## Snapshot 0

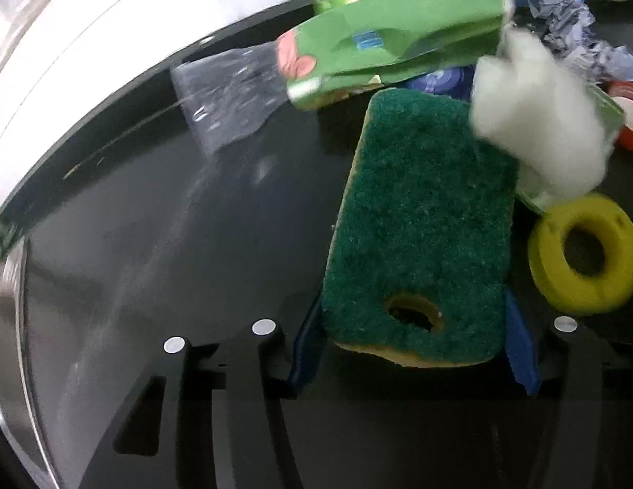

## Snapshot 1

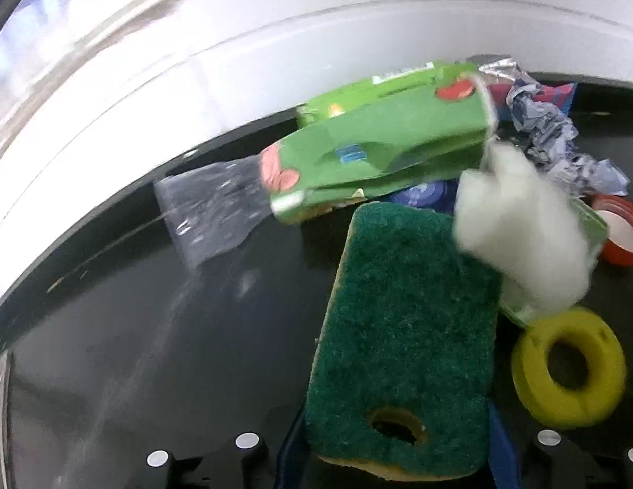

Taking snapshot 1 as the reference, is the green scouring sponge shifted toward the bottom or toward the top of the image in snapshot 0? toward the top
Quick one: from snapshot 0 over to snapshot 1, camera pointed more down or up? up
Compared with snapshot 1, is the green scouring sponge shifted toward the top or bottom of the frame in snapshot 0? top
